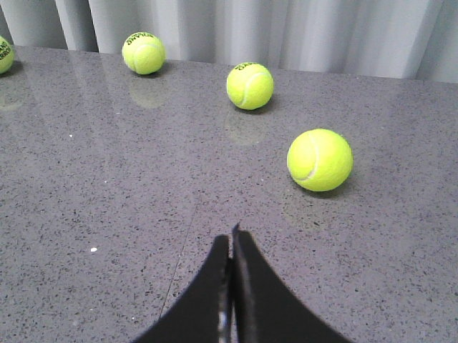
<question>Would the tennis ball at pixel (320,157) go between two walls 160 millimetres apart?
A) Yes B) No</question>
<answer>A</answer>
